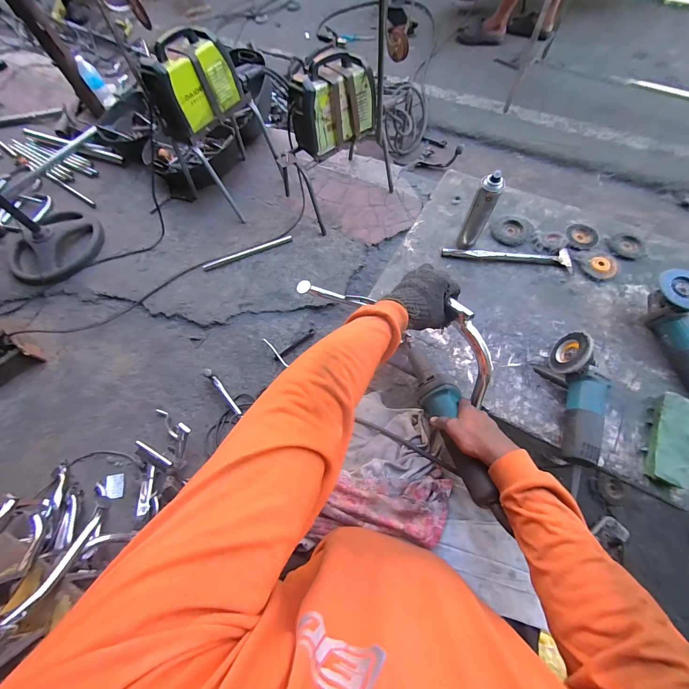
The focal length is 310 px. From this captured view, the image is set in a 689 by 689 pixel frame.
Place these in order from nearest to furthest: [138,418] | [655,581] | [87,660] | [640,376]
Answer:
1. [87,660]
2. [640,376]
3. [655,581]
4. [138,418]

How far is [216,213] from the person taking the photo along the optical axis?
1.415m

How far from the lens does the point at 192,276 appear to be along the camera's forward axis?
4.185 feet

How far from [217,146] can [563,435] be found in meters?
1.862

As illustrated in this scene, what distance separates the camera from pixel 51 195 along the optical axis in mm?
1526

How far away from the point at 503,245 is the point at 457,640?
0.846 metres

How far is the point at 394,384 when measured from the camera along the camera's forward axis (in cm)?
112.5

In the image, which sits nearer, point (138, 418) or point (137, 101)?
point (138, 418)

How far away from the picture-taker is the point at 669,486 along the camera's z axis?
59.6cm

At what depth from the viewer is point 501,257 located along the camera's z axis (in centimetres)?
81.5

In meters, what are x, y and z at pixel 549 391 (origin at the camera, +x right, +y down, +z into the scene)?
(0.467, 0.106, 0.695)

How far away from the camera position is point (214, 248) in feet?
4.380

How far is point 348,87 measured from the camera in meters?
0.995

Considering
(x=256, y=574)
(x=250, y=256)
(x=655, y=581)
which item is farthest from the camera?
(x=250, y=256)

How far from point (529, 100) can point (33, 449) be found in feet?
8.815

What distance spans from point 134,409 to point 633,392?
149.5 centimetres

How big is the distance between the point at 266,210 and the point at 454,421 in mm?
1313

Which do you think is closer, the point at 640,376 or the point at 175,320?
the point at 640,376

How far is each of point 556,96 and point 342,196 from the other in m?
1.259

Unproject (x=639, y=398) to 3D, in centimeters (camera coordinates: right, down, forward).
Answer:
(63.3, 11.6, 65.7)

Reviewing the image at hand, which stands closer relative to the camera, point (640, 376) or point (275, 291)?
point (640, 376)

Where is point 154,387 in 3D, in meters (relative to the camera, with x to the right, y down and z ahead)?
(-0.689, 0.158, 1.111)

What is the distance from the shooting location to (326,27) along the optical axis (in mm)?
1974
